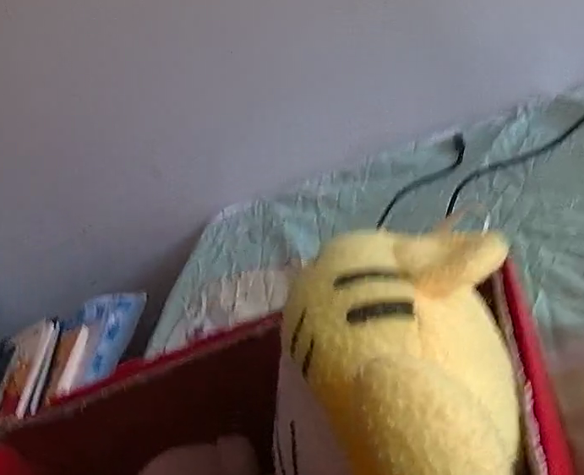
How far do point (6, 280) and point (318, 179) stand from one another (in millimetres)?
487

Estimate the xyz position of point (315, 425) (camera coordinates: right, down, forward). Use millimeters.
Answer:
(4, 38, 125)

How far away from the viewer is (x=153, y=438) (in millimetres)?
304

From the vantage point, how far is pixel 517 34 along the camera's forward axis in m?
0.53

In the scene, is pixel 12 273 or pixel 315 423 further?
pixel 12 273

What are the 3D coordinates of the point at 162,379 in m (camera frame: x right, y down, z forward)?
(-0.060, 0.063, 0.280)

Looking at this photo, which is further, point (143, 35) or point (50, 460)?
point (143, 35)

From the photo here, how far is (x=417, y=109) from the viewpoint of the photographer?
0.59 m

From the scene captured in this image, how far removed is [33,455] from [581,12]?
0.55 metres

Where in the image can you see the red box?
[545,400]

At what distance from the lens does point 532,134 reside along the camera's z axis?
1.691 feet

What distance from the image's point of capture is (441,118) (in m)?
0.59

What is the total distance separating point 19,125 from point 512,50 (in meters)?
0.54

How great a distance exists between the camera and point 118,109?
0.66m

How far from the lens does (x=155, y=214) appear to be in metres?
0.73

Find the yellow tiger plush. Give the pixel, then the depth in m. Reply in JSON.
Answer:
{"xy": [410, 417], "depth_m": 0.104}

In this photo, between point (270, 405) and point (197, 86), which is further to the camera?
point (197, 86)

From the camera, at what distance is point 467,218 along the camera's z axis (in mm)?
469

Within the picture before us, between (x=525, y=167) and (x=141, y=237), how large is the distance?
1.502 feet
